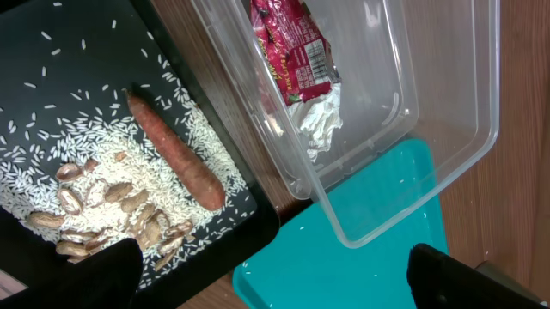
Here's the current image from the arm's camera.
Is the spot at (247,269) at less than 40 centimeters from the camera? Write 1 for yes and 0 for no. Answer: 1
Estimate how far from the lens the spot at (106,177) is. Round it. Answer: ~23 centimeters.
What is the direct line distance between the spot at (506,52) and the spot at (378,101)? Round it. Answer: ~23 centimeters.
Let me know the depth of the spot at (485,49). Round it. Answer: ~23 centimeters.
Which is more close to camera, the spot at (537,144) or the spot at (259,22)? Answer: The spot at (259,22).
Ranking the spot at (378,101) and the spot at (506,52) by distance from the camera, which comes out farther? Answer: The spot at (506,52).
